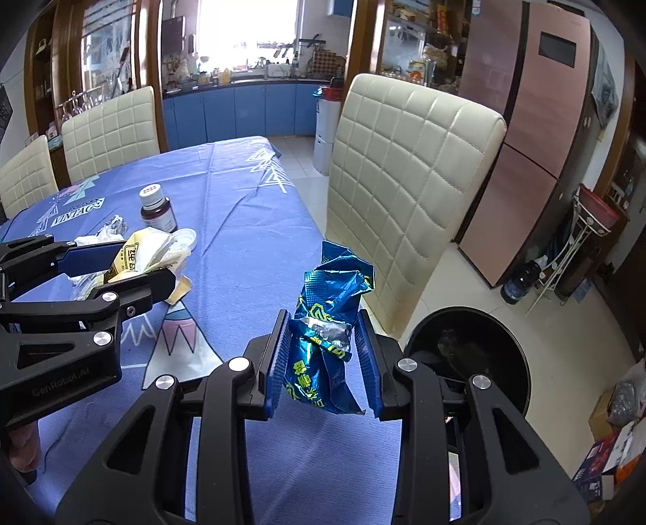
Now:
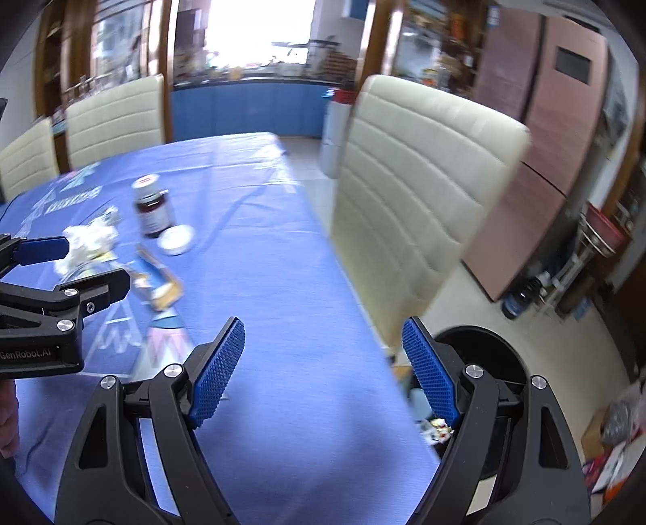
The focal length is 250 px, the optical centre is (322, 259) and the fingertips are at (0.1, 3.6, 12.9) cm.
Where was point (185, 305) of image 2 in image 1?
[191, 299]
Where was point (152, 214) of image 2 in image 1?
[157, 220]
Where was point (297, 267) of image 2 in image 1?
[296, 259]
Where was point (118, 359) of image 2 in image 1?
[137, 351]
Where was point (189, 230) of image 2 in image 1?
[192, 233]
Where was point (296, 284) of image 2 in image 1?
[293, 274]
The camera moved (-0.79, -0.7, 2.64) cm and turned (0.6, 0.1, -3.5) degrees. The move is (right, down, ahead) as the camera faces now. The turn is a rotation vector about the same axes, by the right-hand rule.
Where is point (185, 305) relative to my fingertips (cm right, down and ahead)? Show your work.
Same point in image 1: (191, 299)
Lens distortion: too large to triangulate
Estimated depth: about 20.3 cm
Right of the camera: about -12.7 cm
Down from the camera: about 4.3 cm
Offset = (right, down, depth) - fingertips = (-12.7, 4.3, 20.3) - (0.1, 3.6, 12.9) = (-12.8, 0.7, 7.4) cm
If I closed now, would that point be between the fingertips? no
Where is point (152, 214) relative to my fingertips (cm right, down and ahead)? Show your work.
Same point in image 1: (157, 220)
Lens distortion: too large to triangulate
Estimated depth: about 23.8 cm
Right of the camera: about -19.8 cm
Down from the camera: about -5.2 cm
Offset = (right, down, depth) - fingertips = (-19.8, -5.2, 23.8) - (0.1, 3.6, 12.9) = (-19.9, -8.8, 10.9) cm
If I closed now, would that point be between the fingertips? no
